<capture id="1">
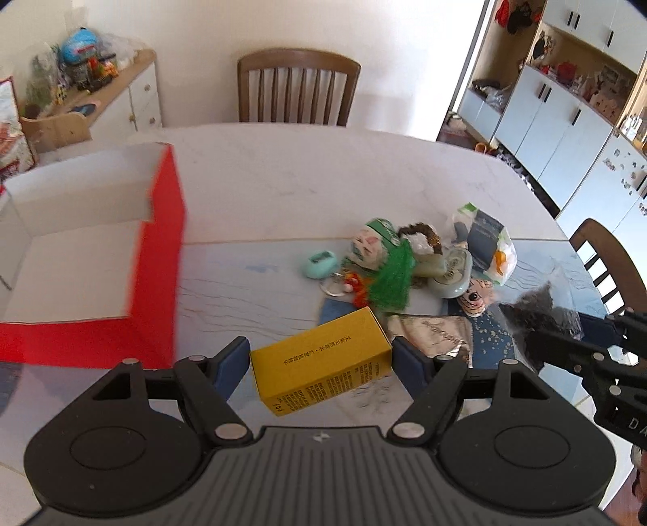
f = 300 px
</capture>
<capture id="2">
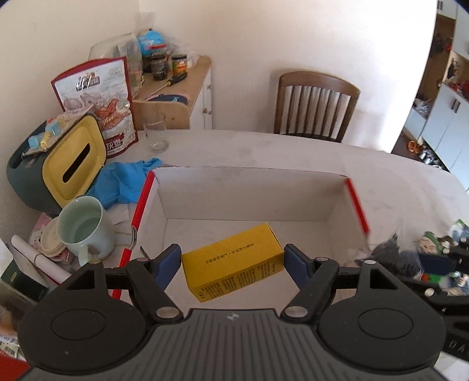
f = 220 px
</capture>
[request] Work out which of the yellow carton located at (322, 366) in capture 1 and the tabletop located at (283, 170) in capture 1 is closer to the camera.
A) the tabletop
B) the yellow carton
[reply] B
